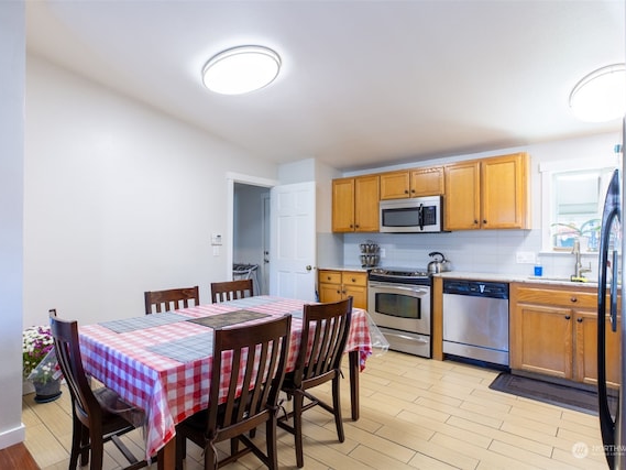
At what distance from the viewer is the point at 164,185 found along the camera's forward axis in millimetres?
3636

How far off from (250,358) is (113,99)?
9.82ft

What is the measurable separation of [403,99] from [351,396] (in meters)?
2.45

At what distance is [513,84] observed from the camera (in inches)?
108

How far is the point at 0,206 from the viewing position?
2.05 meters

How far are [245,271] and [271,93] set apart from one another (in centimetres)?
324

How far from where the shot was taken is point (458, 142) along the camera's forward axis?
3.82m

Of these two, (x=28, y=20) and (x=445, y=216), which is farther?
(x=445, y=216)

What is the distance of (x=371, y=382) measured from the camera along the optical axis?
123 inches

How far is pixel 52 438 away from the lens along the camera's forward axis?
215 cm

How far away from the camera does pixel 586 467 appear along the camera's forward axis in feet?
6.54

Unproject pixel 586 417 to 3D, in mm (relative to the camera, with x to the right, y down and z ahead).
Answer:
(1930, 1290, 2544)

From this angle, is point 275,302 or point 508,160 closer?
point 275,302

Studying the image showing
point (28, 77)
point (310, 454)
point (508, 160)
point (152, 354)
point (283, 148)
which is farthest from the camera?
point (283, 148)

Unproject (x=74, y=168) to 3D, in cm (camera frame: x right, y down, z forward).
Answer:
(-208, -57, 299)

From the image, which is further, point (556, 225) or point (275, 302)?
point (556, 225)

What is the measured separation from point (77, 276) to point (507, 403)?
3.68 meters

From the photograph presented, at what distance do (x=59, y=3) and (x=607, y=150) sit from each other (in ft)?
15.0

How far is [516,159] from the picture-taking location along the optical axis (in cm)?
354

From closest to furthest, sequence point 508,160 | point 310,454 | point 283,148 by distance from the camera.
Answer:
1. point 310,454
2. point 508,160
3. point 283,148

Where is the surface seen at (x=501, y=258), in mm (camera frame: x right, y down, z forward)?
(2033, 251, 3874)

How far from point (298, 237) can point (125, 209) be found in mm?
1987

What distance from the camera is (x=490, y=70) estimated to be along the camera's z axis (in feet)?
8.57
